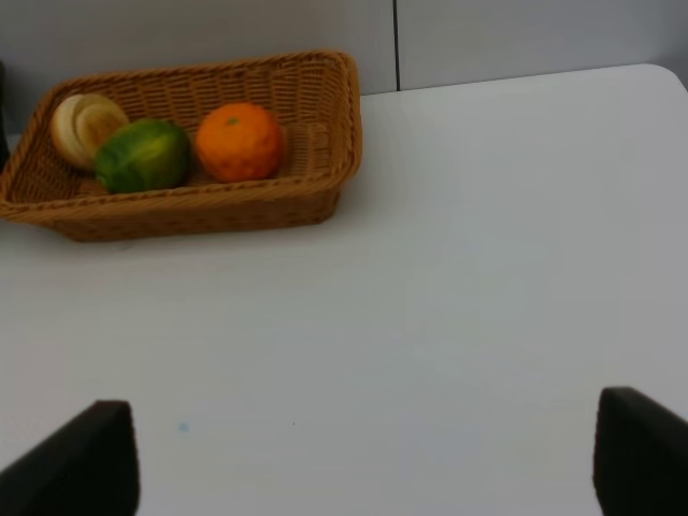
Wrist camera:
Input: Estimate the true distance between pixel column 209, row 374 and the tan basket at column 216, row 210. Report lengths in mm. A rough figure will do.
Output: 130 mm
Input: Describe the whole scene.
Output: A brown woven basket sits near the back left of a white table, holding an orange fruit, a green fruit or vegetable, and a round, pale tan item. The rest of the table is mostly empty, with a grey panelled surface behind it. Two dark, blurry gripper fingers show at the bottom left and bottom right.
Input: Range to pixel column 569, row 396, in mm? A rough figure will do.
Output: 408 mm
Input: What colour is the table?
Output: White
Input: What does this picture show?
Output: It shows a wicker basket with a few food items on a white table, seen from between the dark fingers of a gripper.
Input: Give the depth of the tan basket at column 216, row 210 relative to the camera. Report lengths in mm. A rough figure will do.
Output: 502 mm
